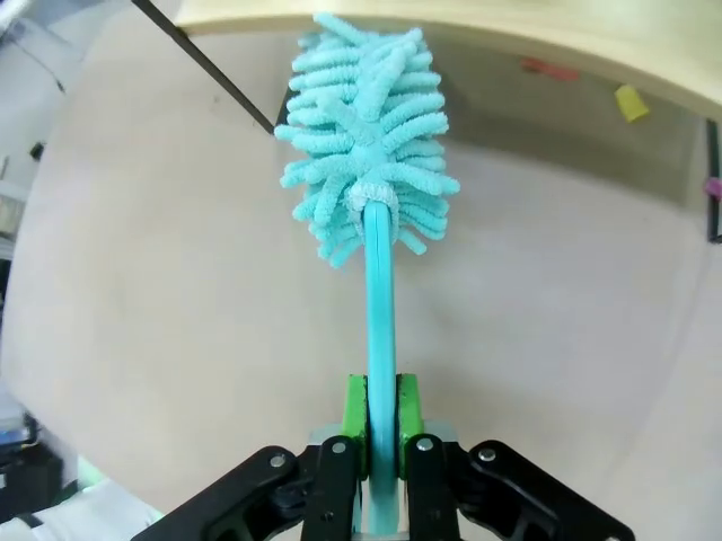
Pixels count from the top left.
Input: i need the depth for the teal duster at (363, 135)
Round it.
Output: Depth: 14 centimeters.
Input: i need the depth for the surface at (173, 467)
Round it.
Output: Depth: 37 centimeters.
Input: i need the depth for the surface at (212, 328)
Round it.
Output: Depth: 36 centimeters.
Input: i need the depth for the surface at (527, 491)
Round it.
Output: Depth: 8 centimeters.
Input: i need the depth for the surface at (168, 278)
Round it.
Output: Depth: 39 centimeters.
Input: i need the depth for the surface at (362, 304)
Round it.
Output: Depth: 32 centimeters.
